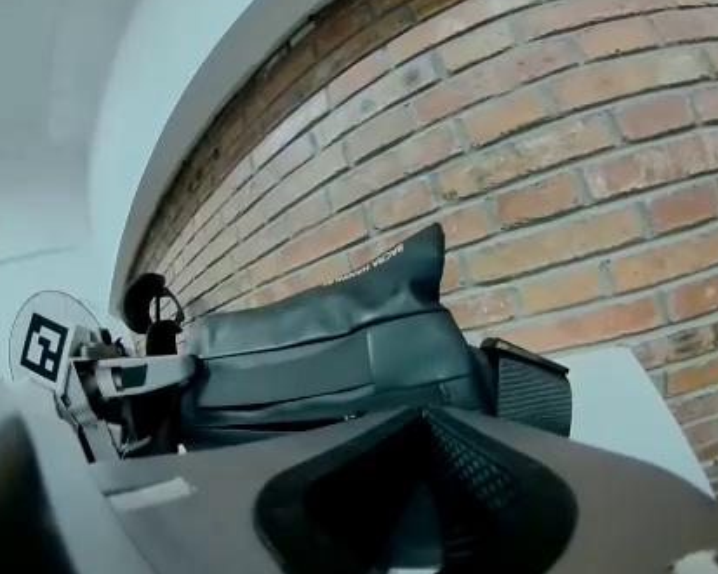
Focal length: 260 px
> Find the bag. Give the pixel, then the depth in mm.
(329, 353), 166 millimeters
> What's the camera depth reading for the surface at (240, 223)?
About 624 millimeters
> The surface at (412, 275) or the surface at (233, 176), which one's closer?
The surface at (412, 275)
